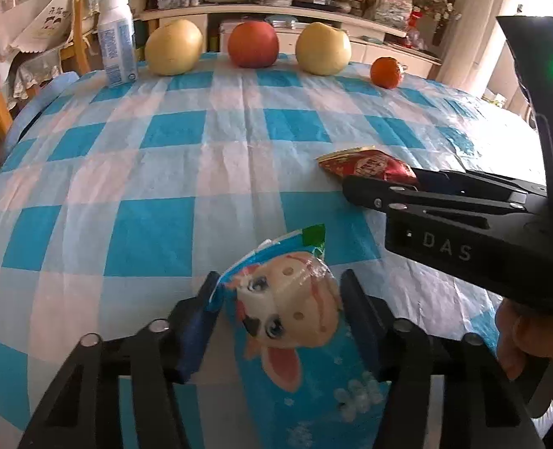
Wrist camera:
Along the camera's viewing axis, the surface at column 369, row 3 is 0.976 meters out.
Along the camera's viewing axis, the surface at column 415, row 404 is 0.043 meters out.
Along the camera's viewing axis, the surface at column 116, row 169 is 0.169 meters out.
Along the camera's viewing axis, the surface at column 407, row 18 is 0.972 meters out.
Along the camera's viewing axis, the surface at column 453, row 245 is 0.071 meters out.
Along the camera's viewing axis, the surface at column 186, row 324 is 0.079 meters out.
